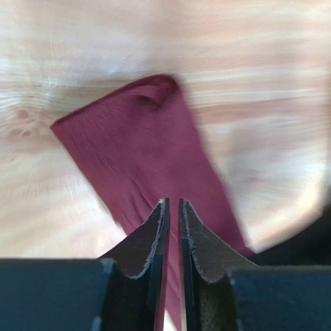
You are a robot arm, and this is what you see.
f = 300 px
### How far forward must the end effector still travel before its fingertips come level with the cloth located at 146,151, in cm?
6.3 cm

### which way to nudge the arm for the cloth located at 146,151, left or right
Left

